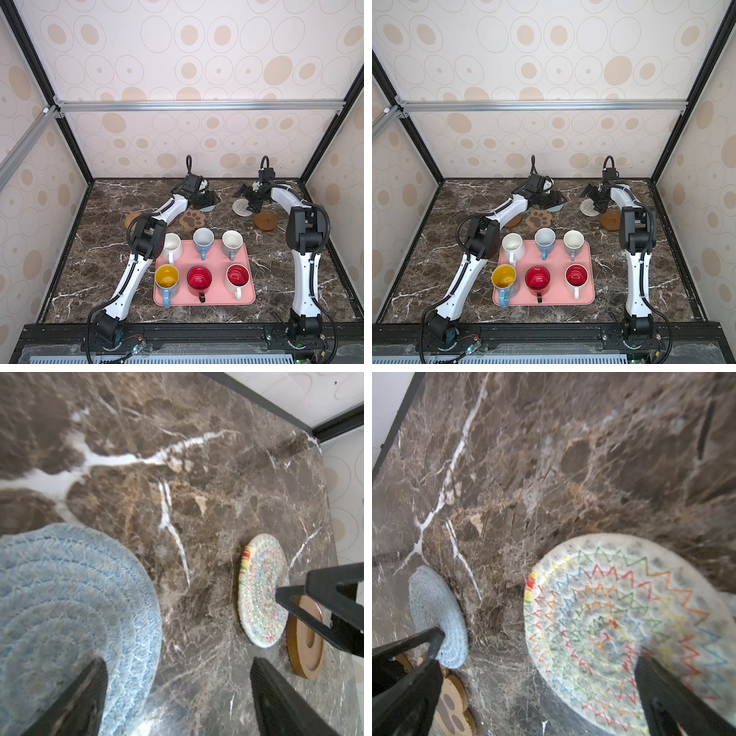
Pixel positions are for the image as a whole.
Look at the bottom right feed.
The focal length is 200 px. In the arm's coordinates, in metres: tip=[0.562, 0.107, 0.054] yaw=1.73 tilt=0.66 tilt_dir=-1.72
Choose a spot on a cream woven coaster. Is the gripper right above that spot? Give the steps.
Cream woven coaster: pixel (626, 630)
Where the gripper would land: (565, 636)
Gap right in the image ≈ 0.031 m
Gap up in the image ≈ 0.016 m
Image right, in the arm's axes = (cos(yaw), sin(yaw)) = (cos(1.73), sin(1.73)) = (-0.159, 0.987)
Image up, in the arm's axes = (-sin(yaw), cos(yaw)) = (-0.987, -0.159)
Move = gap right * image right + gap up * image up = 0.031 * (-0.159, 0.987) + 0.016 * (-0.987, -0.159) = (-0.021, 0.028) m
Goal = tip + move = (0.562, 0.107) + (-0.021, 0.028) = (0.541, 0.135) m
Length of the move = sqrt((-0.021)^2 + 0.028^2) = 0.035 m
Lined up (within 0.02 m)? 0.035 >= 0.02, so no
